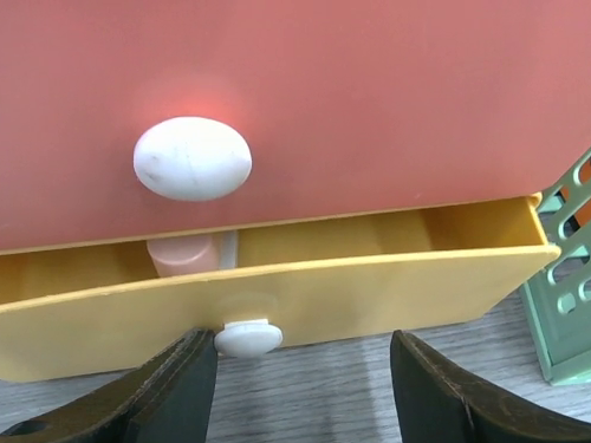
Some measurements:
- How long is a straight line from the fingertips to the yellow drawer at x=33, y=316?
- About 8 cm straight-line.
